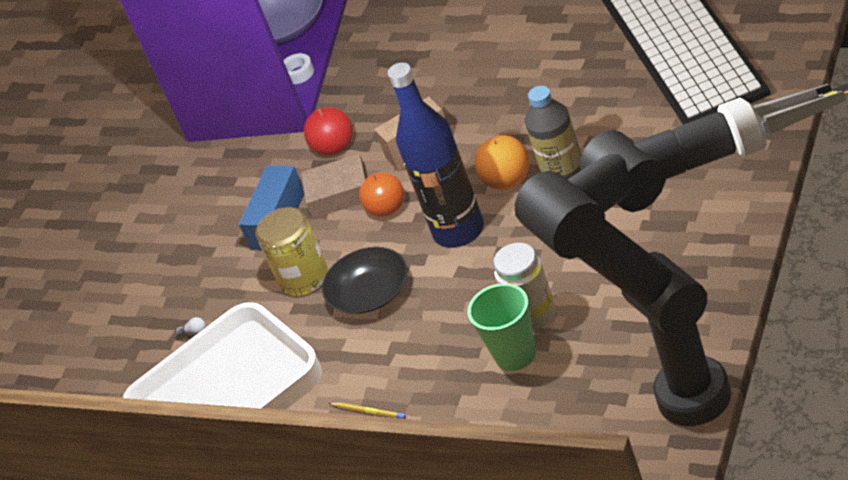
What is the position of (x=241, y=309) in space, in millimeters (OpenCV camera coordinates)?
(-254, 97, 3050)

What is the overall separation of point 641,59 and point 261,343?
0.705 metres

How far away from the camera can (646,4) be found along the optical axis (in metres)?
3.292

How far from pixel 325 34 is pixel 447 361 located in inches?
29.75

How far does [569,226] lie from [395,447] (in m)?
0.310

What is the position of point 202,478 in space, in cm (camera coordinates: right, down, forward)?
(-26.2, 28.2, 259.4)

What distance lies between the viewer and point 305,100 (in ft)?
11.029

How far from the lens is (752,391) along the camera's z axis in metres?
3.981

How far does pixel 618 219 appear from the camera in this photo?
301.4cm

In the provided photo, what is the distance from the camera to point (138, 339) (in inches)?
122.41

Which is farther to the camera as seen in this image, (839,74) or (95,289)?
(839,74)

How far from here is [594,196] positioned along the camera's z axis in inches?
97.51

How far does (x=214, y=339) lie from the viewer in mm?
3048

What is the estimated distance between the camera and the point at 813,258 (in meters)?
4.167

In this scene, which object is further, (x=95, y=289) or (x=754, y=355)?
(x=95, y=289)

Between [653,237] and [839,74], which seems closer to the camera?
[653,237]

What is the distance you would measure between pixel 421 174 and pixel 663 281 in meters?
0.508
